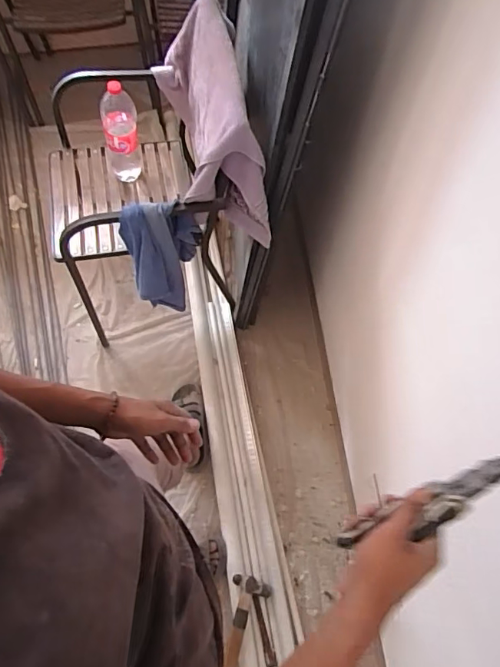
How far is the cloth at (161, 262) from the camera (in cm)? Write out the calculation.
Edge pixels: (175, 201), (175, 310)
Actual size ≈ 27.9 cm
Size in the image = 310 - 201 = 109 px
Focal length ≈ 490 px
Depth = focal length · actual size / size in the image = 490 · 27.9 / 109 = 125.4 cm
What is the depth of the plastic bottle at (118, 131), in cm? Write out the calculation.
Edge pixels: (114, 79), (128, 183)
Actual size ≈ 27.8 cm
Size in the image = √((128 - 114)² + (183 - 79)²) = 105 px
Depth = focal length · actual size / size in the image = 490 · 27.8 / 105 = 129.7 cm
